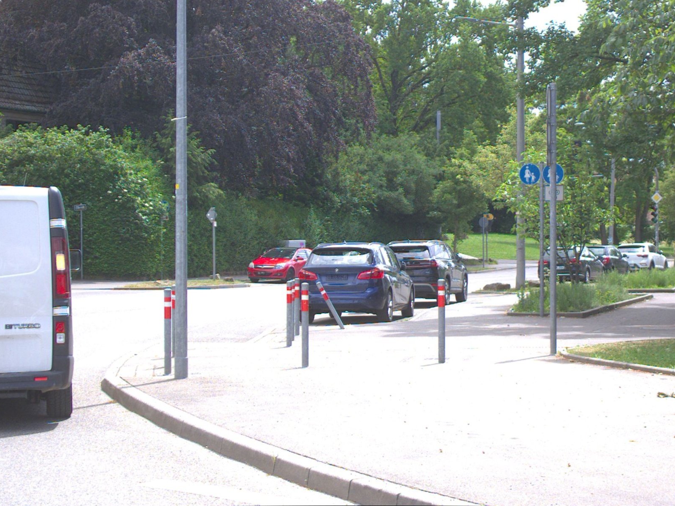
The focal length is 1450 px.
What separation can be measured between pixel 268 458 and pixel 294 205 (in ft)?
190

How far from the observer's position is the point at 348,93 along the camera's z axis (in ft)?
236

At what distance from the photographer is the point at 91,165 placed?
2150 inches

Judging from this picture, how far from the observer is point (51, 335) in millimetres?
11198

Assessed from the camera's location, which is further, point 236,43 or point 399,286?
point 236,43

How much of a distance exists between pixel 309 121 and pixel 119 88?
841cm

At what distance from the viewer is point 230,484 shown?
8.99m

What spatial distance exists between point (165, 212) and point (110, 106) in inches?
300

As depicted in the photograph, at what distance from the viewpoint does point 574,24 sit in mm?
29990

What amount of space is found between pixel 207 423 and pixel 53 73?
53.5m

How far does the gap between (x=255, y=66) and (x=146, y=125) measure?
205 inches

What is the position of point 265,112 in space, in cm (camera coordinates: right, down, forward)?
(-302, -585, 6062)

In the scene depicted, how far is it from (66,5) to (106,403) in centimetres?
5146

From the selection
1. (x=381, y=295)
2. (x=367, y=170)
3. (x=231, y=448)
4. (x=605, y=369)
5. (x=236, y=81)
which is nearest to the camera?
(x=231, y=448)

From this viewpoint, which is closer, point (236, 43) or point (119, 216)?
point (119, 216)

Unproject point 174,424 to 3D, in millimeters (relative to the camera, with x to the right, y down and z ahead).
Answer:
(-1283, 1340, 11400)

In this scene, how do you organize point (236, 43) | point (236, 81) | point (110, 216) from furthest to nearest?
1. point (236, 81)
2. point (236, 43)
3. point (110, 216)

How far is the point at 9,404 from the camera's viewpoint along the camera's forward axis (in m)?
11.1

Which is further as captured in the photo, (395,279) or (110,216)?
(110,216)

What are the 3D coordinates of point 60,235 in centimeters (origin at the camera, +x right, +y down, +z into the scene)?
(-214, -14, 1123)

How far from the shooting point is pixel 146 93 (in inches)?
2500

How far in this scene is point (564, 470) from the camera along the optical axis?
8.46 meters

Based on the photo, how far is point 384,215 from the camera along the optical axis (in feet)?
250
